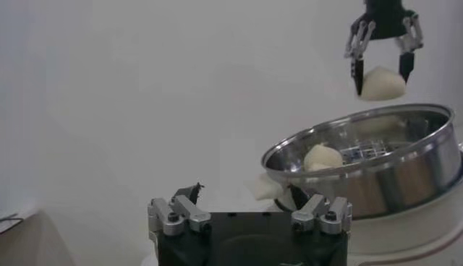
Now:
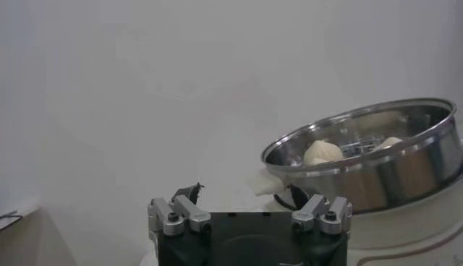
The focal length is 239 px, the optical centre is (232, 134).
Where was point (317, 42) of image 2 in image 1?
[316, 45]
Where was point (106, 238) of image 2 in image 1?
[106, 240]
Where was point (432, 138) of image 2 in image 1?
[430, 145]
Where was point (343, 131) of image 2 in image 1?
[342, 135]
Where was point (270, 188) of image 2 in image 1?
[271, 192]
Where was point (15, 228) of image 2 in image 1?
[16, 231]
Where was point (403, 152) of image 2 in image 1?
[402, 158]
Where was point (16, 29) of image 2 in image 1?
[16, 32]
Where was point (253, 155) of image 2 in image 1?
[253, 157]
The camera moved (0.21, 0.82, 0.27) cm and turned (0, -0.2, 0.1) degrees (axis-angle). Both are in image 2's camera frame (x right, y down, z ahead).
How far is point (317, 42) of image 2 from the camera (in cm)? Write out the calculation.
Same point in image 1: (316, 45)
Lens distortion: small
Without the rotation = (316, 45) rotated by (0, 0.2, -0.1) degrees = (317, 45)
Shift in y = 45 - 42 = 3 px, too small to triangulate
Estimated depth ≈ 69.6 cm
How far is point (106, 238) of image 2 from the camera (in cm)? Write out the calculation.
Same point in image 1: (106, 240)
Lens distortion: small
Without the rotation = (106, 240) rotated by (0, 0.2, -0.1) degrees = (107, 240)
Shift in y = 240 - 238 = 2 px, too small to triangulate
Estimated depth ≈ 70.4 cm
